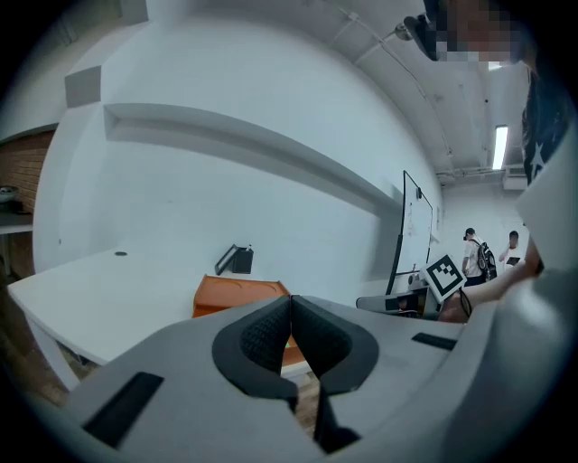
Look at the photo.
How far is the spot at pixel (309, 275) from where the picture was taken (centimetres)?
109.0 cm
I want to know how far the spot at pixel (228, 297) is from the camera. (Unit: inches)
13.7 in
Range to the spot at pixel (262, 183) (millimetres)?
900 mm
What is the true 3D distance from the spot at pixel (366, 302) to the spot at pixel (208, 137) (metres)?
1.148 m
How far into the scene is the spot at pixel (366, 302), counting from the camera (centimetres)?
21.8 cm
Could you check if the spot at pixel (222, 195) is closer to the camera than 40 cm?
no
